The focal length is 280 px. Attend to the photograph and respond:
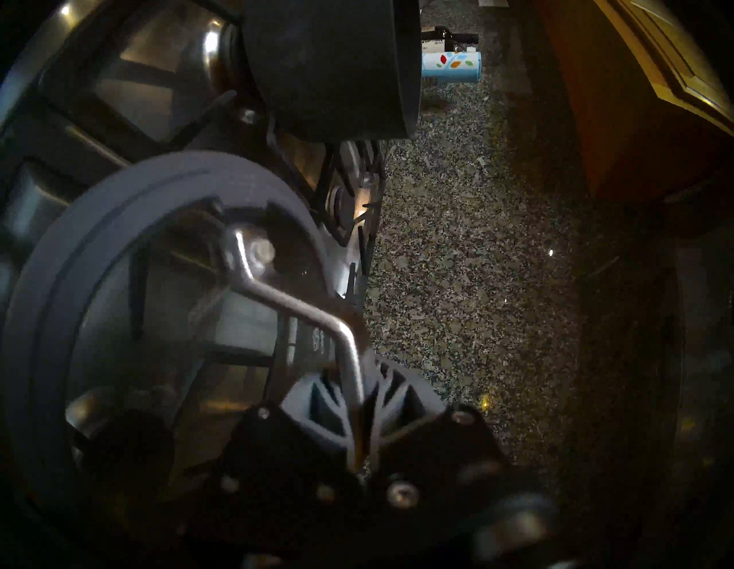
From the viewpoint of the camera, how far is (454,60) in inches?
20.79

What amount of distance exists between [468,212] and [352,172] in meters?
0.296

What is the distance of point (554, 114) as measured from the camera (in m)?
0.592

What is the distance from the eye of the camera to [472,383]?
473mm

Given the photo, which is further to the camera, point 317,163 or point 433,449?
point 317,163

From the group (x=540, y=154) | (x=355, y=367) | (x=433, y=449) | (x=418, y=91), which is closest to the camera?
(x=433, y=449)

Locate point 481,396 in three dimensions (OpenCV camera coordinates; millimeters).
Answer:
(207, 198, 463)

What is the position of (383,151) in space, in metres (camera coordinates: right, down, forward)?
(0.051, -0.308, 0.643)

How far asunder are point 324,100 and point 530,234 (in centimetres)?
50.9

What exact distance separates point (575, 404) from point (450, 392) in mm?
216

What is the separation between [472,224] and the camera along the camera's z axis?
0.559 meters

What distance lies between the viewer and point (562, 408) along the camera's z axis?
424 millimetres

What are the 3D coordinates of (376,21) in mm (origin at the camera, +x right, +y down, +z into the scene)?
(7, -129, 119)

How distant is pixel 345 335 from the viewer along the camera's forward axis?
8.5 cm

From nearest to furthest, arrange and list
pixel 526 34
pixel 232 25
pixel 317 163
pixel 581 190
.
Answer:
pixel 232 25, pixel 317 163, pixel 581 190, pixel 526 34

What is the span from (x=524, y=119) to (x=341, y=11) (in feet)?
2.234

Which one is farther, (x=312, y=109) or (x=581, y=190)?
(x=581, y=190)

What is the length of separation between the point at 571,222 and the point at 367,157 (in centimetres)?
42.4

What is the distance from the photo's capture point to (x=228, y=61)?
0.532 feet

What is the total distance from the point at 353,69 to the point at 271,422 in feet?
0.560

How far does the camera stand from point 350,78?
0.480 feet

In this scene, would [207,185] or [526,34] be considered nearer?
[207,185]

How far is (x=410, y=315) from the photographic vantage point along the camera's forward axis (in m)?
0.535
